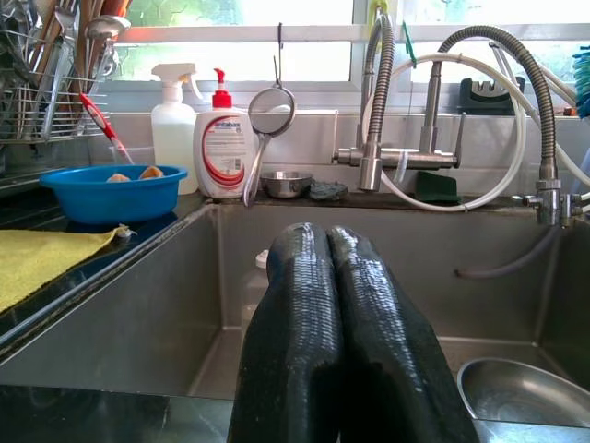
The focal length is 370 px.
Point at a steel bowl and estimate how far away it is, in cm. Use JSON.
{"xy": [281, 185], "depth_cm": 56.5}
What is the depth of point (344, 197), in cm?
58.4
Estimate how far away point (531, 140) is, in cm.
55.9
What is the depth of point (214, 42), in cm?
59.1
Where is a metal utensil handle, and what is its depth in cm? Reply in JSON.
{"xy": [251, 188], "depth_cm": 57.0}
